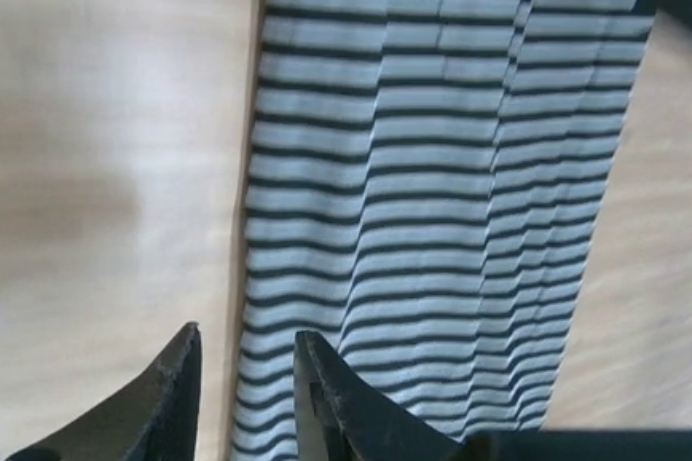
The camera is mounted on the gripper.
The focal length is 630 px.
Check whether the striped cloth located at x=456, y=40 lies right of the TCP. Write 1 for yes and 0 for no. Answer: 1
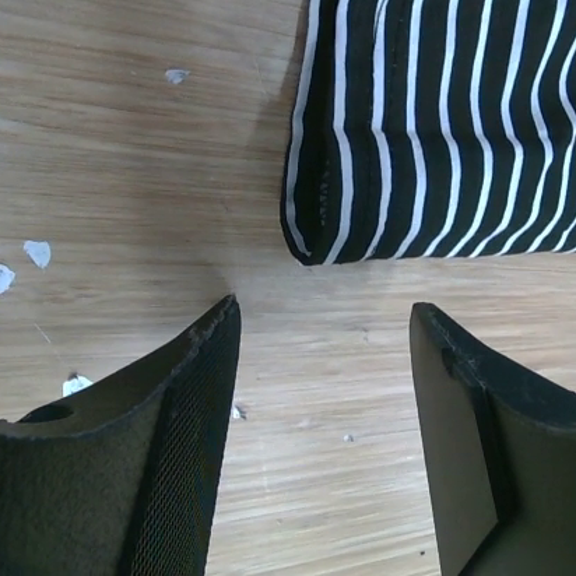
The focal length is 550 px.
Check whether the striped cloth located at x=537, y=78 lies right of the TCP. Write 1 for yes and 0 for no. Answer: 1
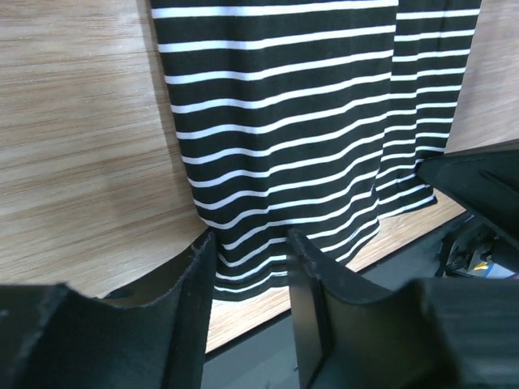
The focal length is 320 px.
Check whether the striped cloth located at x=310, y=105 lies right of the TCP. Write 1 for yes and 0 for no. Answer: 1
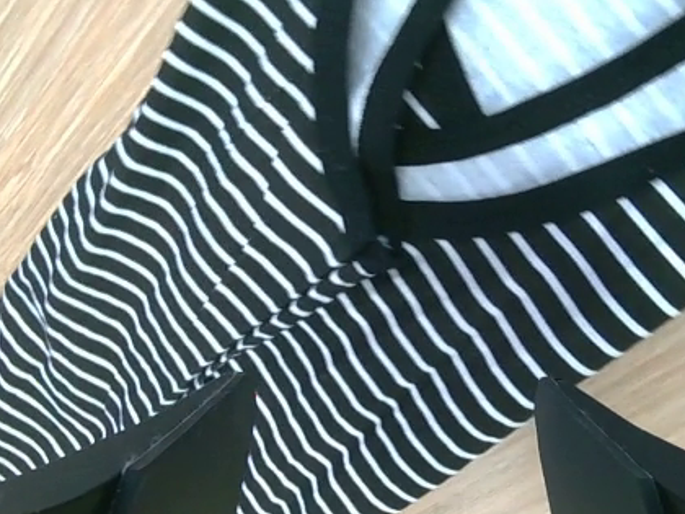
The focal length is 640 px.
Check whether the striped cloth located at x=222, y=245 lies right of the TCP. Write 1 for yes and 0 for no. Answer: 0
